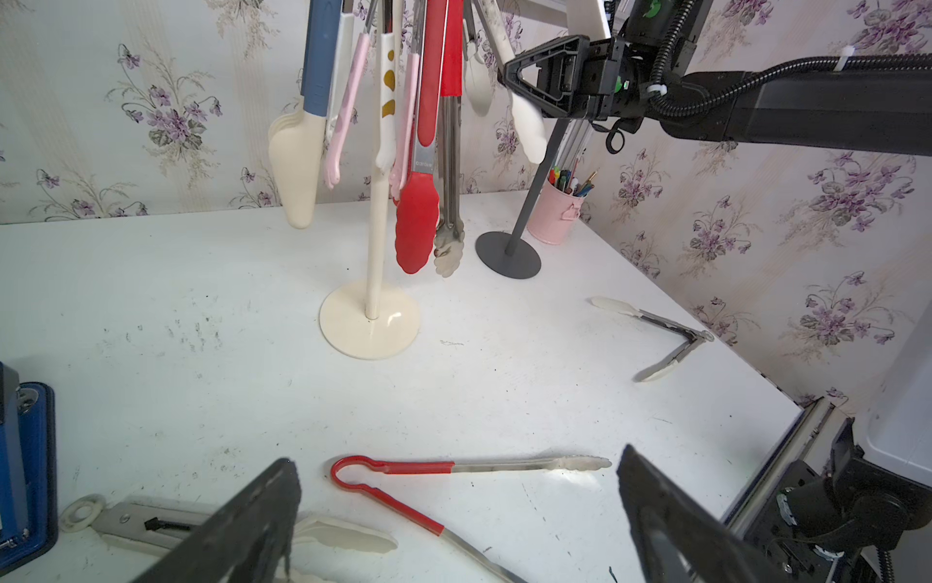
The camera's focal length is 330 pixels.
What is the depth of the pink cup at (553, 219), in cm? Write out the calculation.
True size: about 11.0 cm
Edge pixels: (544, 242), (564, 193)
Size in pixels = sqrt((564 - 544)^2 + (242 - 193)^2) = 53 px
Distance from the camera = focal length * true size / size in pixels = 330 * 11.0 / 53 = 68.5 cm
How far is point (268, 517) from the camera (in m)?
0.081
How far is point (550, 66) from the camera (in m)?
0.317
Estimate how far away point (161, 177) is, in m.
0.495
